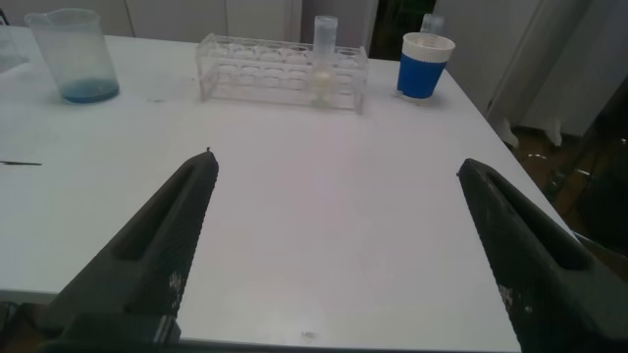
Operator: i need the depth for pixel (x=546, y=269)
Use a full sentence.
Robot: Pixel (x=546, y=269) appears at a camera distance of 2.9 inches.
Operator: What distance is pixel (x=20, y=112) from the camera at? Use a full sentence.
Robot: By my estimate, pixel (x=20, y=112) is 16.1 inches from the camera.
Operator: Which sits closer to the camera, pixel (x=33, y=86) or pixel (x=543, y=65), in this frame? Use a full sentence.
Robot: In the depth comparison of pixel (x=33, y=86) and pixel (x=543, y=65), the closer one is pixel (x=33, y=86).
Operator: Is pixel (x=521, y=310) or is pixel (x=87, y=39) the farther one from the camera? Use a full sentence.
Robot: Comparing how far pixel (x=521, y=310) and pixel (x=87, y=39) are from the camera, the farther is pixel (x=87, y=39).
Operator: Calculate the distance from pixel (x=20, y=112) to pixel (x=546, y=269). Use a full sentence.
Robot: In the real scene, pixel (x=20, y=112) and pixel (x=546, y=269) are separated by 22.0 inches, point to point.
Operator: Along the viewing direction, how far away is pixel (x=526, y=178)? Use a full sentence.
Robot: Looking through the camera, pixel (x=526, y=178) is about 15.1 inches away.
Operator: What is the Euclidean distance between pixel (x=521, y=310) and pixel (x=526, y=178)? Use a full sentence.
Robot: The Euclidean distance from pixel (x=521, y=310) to pixel (x=526, y=178) measures 14.5 inches.
